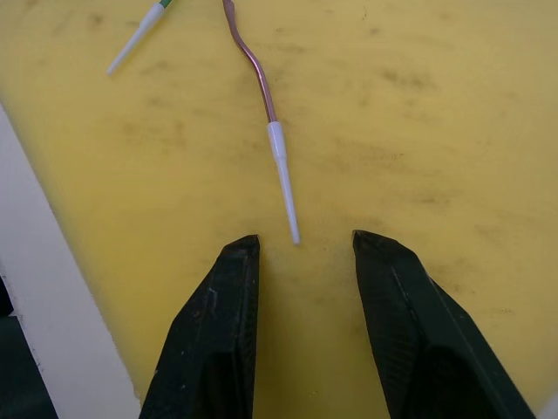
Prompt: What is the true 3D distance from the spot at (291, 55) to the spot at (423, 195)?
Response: About 8.1 centimeters

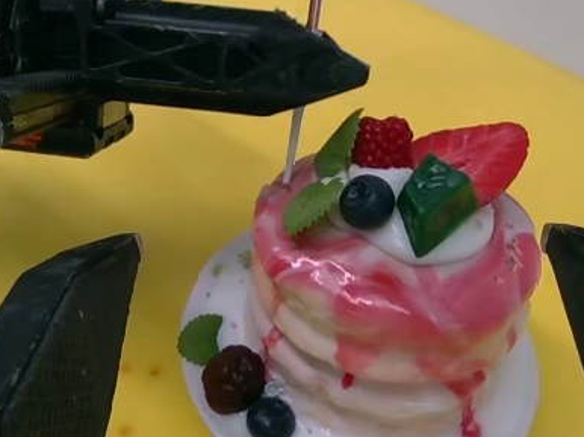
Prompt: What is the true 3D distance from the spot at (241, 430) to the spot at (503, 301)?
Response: About 8.6 centimeters

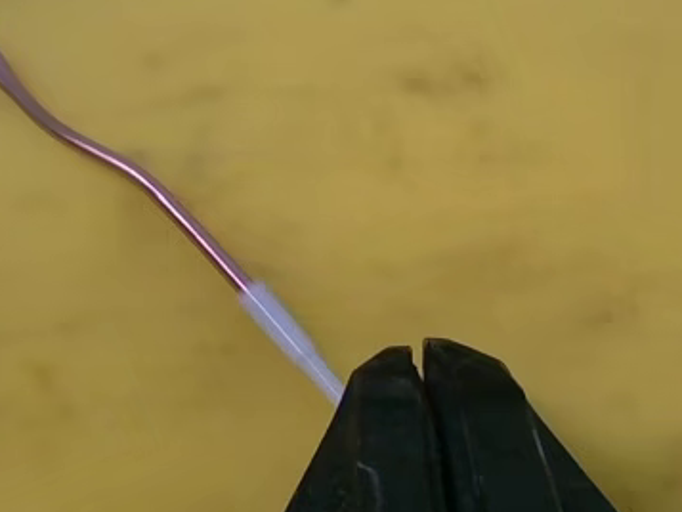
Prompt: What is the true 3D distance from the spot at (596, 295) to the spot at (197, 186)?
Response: About 7.2 centimeters

